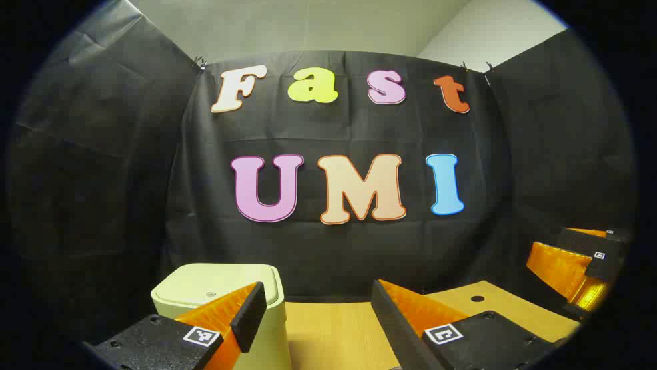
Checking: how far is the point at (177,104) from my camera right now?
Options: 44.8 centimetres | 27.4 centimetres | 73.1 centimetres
73.1 centimetres

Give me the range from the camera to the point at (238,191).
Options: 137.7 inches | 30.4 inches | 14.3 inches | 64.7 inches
30.4 inches

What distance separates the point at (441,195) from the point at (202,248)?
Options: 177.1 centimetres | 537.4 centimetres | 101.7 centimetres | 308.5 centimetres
101.7 centimetres

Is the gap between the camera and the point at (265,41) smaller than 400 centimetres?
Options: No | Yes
Yes

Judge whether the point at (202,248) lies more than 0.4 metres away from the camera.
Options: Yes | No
Yes

